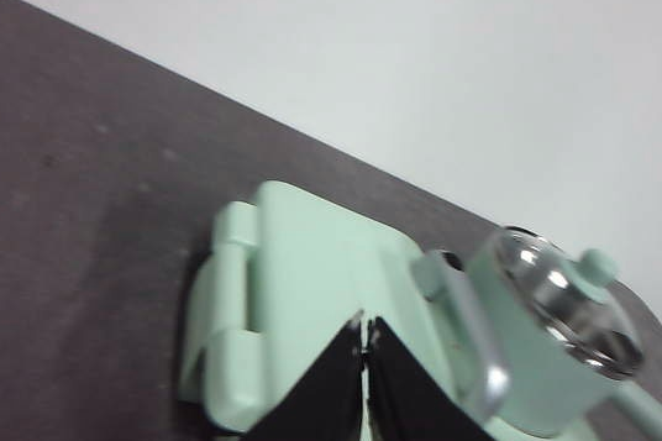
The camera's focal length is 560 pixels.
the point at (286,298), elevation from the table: 0.09 m
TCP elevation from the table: 0.23 m
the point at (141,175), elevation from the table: 0.00 m
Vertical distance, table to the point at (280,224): 0.09 m
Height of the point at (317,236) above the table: 0.09 m
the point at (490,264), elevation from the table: 0.14 m
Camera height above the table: 0.30 m
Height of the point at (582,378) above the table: 0.12 m
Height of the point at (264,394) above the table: 0.08 m
